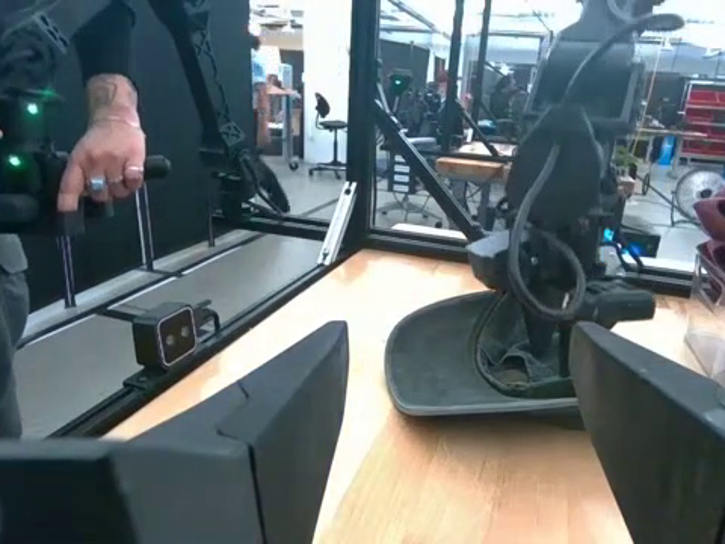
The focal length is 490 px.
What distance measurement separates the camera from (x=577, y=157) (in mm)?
316

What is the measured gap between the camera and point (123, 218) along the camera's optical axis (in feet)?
8.517

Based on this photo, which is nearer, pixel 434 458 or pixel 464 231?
pixel 434 458

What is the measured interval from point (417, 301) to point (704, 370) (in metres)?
0.334

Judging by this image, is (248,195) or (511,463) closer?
(511,463)

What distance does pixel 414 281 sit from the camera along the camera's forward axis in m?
0.691

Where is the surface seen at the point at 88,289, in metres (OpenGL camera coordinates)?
(-1.344, -0.086, -2.534)

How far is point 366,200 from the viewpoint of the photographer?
783 mm

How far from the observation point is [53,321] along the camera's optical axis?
2317mm

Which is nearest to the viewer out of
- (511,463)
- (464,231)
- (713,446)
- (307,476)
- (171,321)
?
(713,446)

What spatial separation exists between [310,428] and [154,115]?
2.838 meters

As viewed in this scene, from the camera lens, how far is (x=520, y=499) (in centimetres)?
32.2

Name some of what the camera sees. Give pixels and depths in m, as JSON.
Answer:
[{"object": "hat", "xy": [455, 363], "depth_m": 0.433}]

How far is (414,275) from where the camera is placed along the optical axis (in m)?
0.710

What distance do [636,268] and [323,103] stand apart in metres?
4.075

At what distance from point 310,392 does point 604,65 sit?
14.98 inches

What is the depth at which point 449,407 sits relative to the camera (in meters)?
0.378

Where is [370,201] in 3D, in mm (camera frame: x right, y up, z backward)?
(15, 113, -785)
